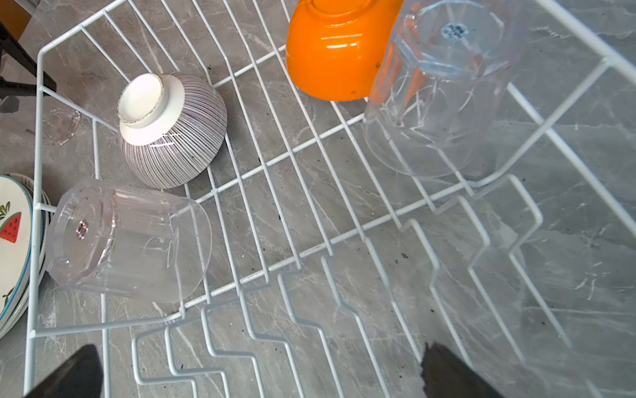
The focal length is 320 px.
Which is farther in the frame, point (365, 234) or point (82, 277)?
point (365, 234)

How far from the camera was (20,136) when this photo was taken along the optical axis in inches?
15.64

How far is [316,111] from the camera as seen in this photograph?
316mm

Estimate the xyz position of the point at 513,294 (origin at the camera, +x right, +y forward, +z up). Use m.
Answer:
(0.124, 0.243, -0.057)

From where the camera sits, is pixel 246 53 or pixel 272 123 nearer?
pixel 272 123

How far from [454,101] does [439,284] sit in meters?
0.124

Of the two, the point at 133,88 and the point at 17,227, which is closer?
the point at 133,88

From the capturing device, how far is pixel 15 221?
1.005 feet

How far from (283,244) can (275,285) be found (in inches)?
1.28

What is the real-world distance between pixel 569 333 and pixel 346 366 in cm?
13.6

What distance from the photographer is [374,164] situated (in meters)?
0.288

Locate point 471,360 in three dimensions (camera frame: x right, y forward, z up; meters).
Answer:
(0.094, 0.234, -0.095)

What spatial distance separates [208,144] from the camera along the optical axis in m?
0.280

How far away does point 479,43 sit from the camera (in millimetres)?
181

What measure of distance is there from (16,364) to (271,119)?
0.345 meters

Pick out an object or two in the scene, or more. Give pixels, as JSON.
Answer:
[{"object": "rack", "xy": [605, 64]}]

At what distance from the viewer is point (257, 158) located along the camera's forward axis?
1.023 feet

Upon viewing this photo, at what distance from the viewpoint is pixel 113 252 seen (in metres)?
0.188
